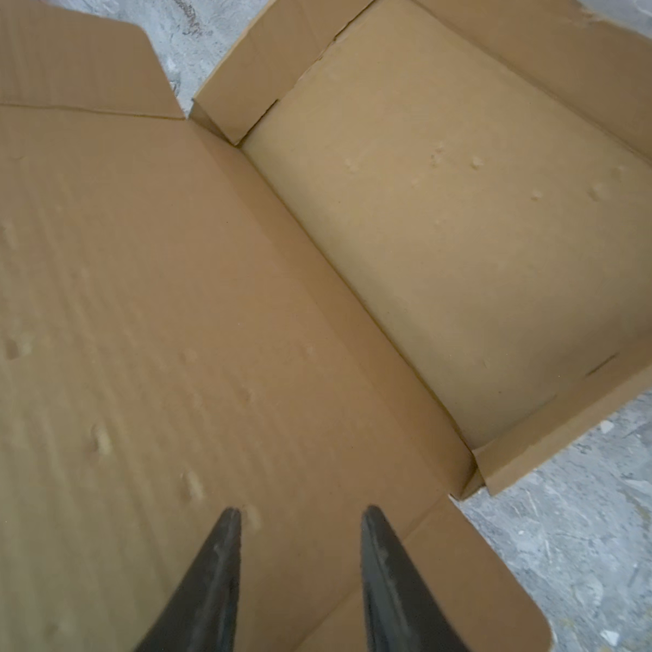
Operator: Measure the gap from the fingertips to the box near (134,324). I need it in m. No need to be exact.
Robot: 0.09 meters
